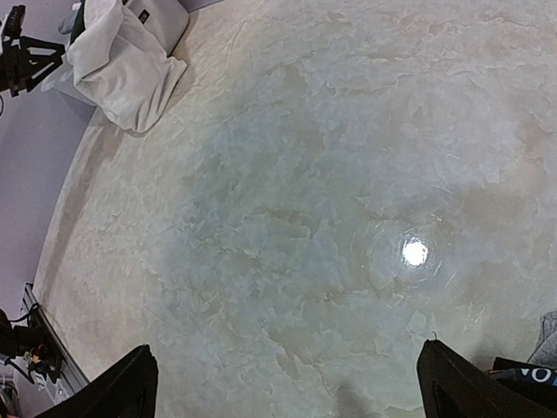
### Estimate how far from the lens the spot at x=242, y=176 is.
Approx. 336 millimetres

### please estimate depth for the spot at x=278, y=204
Approx. 302 millimetres

### What distance is the spot at x=481, y=85 from the camera at?
Approx. 231 millimetres

### Checking: how far is the spot at x=490, y=81 from my camera right now?
Approx. 227 millimetres

### Let me know the depth of the spot at x=203, y=140.
Approx. 390 millimetres

